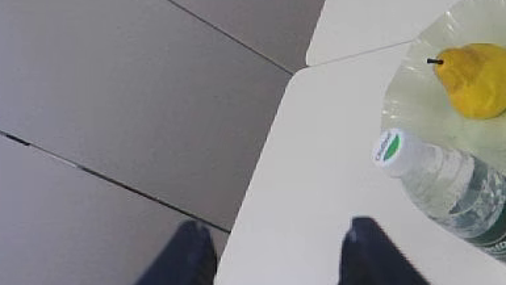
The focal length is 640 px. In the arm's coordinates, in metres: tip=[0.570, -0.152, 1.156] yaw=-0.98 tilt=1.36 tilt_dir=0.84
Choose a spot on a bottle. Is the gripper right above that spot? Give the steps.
Bottle: at (460, 192)
Going straight down, the gripper lands: below the image
Gap right in the image ≈ -0.104 m
Gap up in the image ≈ 0.215 m
Image right, in the arm's axes = (cos(yaw), sin(yaw)) = (cos(-0.98), sin(-0.98)) = (0.557, -0.830)
Image up, in the arm's axes = (-sin(yaw), cos(yaw)) = (0.830, 0.557)
Move = gap right × image right + gap up × image up = -0.104 × (0.557, -0.830) + 0.215 × (0.830, 0.557) = (0.121, 0.206) m
Target = tip + move = (0.570, -0.152) + (0.121, 0.206) = (0.691, 0.054) m
Length of the move = √(0.121² + 0.206²) = 0.239 m
Lined up (within 0.02 m)? 0.239 ≥ 0.02, so no
